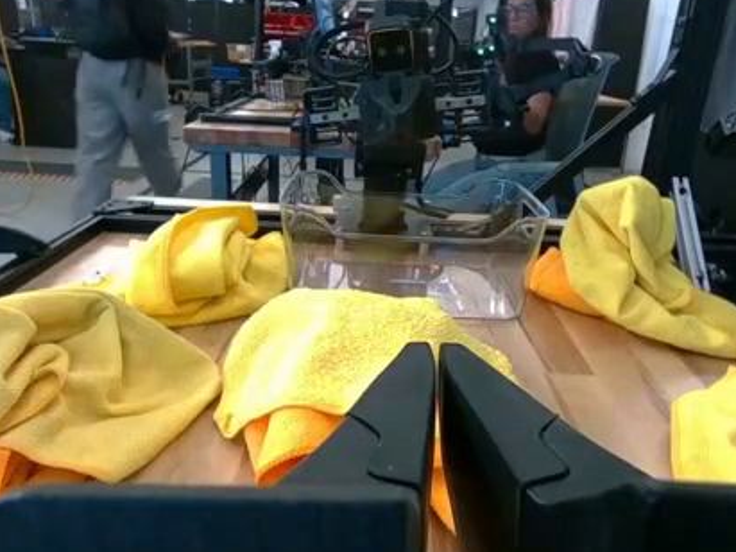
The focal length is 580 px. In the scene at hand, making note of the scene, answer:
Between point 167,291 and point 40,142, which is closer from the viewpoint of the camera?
point 167,291

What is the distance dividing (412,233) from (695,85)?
0.45m

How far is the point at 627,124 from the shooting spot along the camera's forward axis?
2.298ft

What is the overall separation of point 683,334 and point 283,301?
355mm

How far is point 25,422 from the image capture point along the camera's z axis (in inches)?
12.49

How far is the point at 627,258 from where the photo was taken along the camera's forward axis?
1.777ft

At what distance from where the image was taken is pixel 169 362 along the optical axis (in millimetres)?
429

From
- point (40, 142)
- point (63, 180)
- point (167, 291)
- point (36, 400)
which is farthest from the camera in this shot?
point (40, 142)

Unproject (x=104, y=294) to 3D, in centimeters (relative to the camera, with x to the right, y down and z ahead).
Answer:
(-18.6, 1.3, 41.5)

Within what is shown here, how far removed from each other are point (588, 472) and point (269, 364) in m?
0.33

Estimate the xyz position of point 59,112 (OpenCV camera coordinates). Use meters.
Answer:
(-2.225, -1.188, 4.237)

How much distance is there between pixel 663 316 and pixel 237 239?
0.40 metres

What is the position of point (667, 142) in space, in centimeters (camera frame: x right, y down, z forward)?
(38.2, -17.1, 72.2)

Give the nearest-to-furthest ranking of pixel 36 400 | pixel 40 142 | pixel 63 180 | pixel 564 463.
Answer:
pixel 564 463 → pixel 36 400 → pixel 63 180 → pixel 40 142

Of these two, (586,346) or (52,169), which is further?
(52,169)

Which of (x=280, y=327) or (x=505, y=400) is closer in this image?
(x=505, y=400)

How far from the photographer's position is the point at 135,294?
0.52 metres

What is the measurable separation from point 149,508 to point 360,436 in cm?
3.6

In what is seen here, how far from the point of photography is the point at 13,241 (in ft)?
2.01

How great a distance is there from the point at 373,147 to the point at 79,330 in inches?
11.80

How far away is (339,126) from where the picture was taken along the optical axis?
573 millimetres

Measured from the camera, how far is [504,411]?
0.247 ft

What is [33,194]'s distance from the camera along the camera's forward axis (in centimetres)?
351.5
